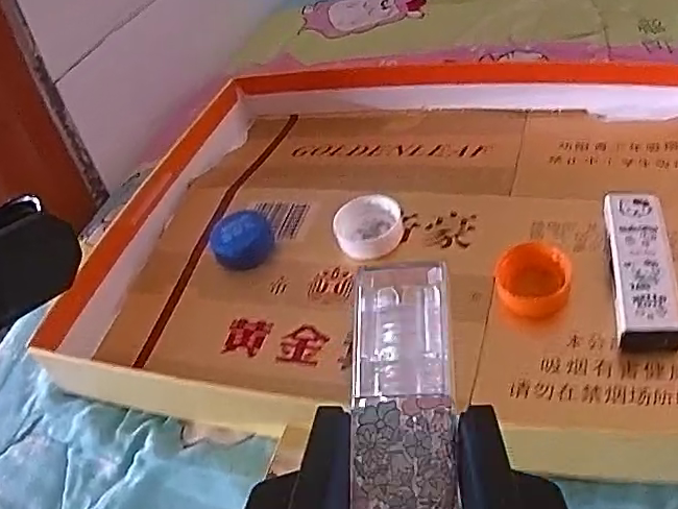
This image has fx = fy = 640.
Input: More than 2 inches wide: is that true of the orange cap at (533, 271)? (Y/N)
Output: N
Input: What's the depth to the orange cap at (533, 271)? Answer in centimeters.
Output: 26.1 centimeters
